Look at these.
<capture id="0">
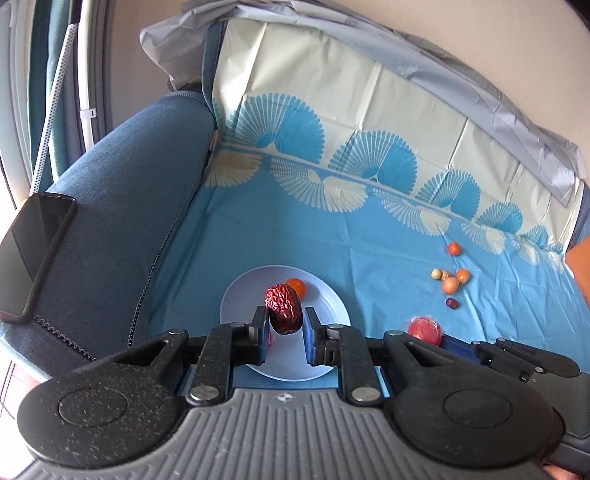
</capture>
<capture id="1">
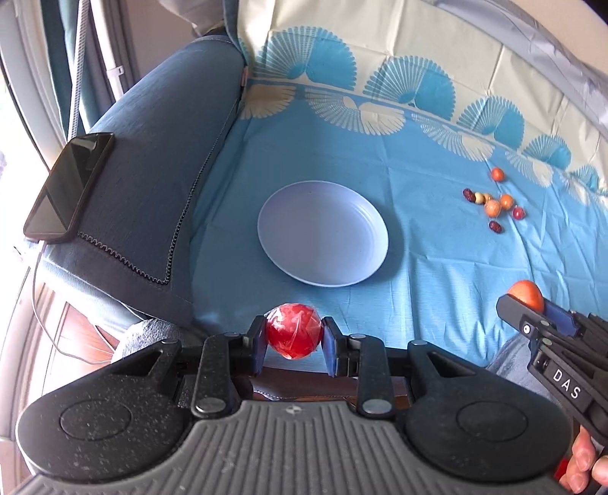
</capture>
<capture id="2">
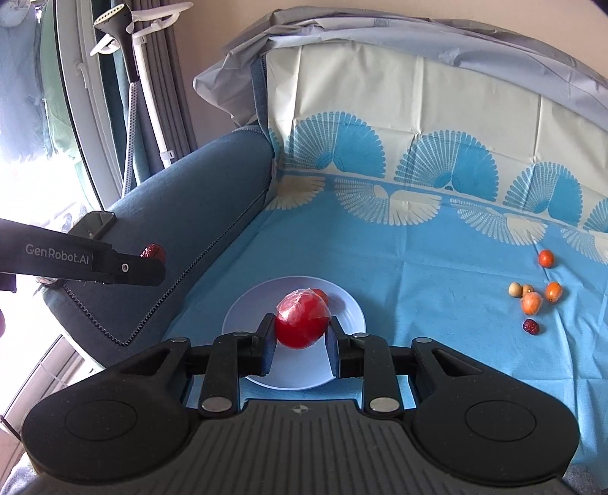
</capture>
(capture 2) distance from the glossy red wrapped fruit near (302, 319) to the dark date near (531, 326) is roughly 41.1 cm
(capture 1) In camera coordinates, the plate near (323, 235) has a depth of 42.6 cm.
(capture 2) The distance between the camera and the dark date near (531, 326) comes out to 32.2 cm.
